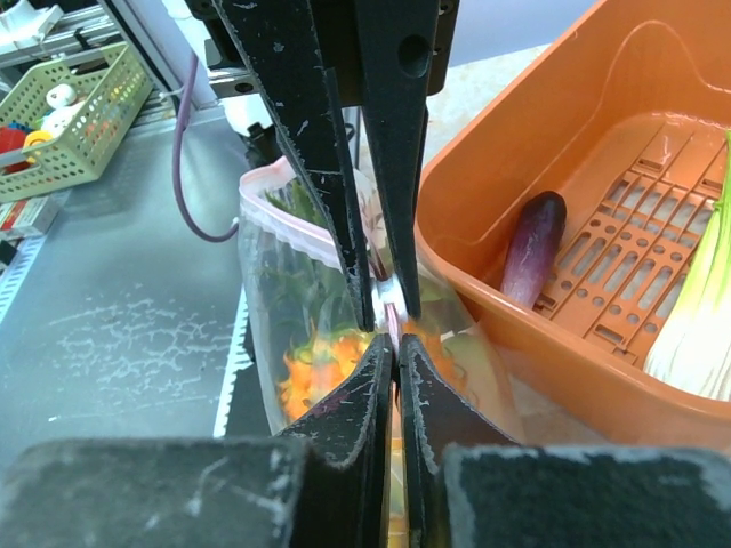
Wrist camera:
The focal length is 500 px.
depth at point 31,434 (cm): 54
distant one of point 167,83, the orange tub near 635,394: point 167,83
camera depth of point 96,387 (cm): 55
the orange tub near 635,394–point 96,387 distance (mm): 531
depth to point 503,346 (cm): 34
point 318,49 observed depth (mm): 108
